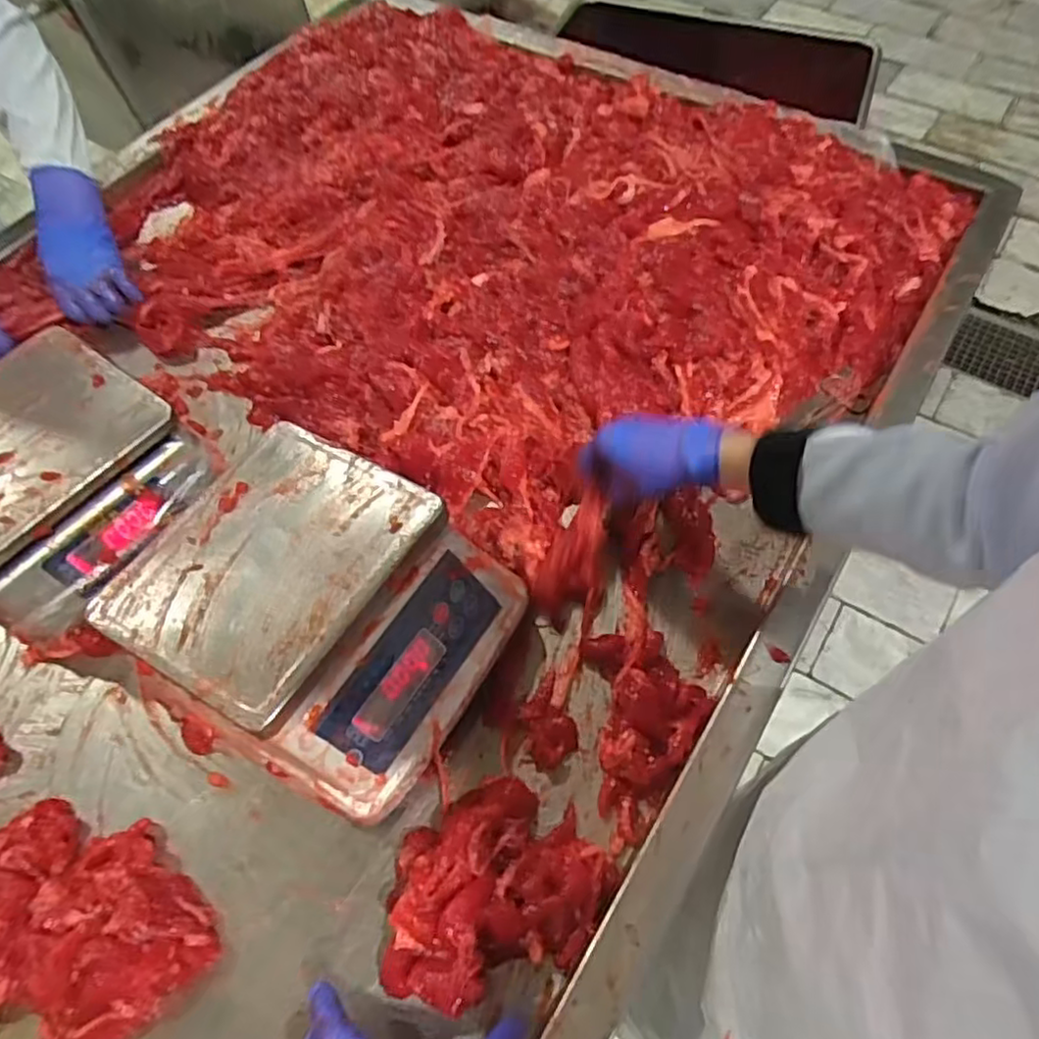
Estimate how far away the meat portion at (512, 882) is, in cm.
48.5
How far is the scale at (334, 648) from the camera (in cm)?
53.4
